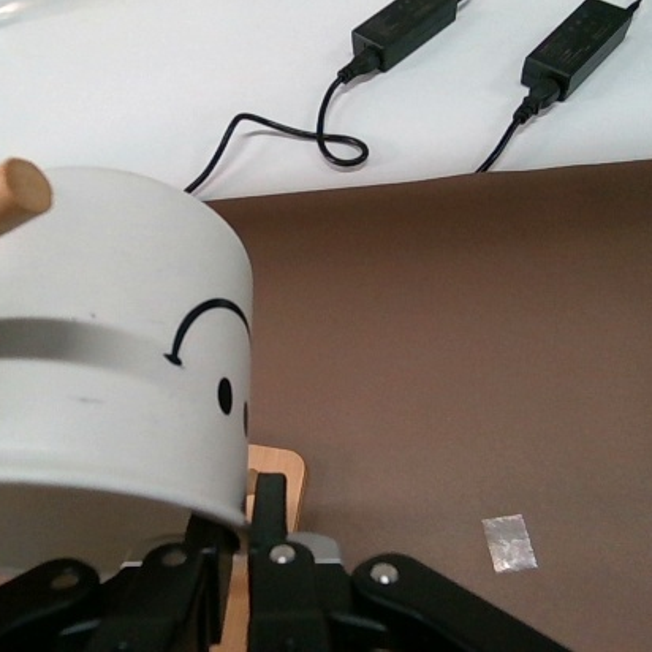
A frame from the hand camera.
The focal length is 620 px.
Operator: is a 1cm opening between the fingers too small for the small scrap?
Robot: Yes.
Operator: Identify the direction, left or right, in which the small scrap must move to be horizontally centred in the picture.
Robot: Left.
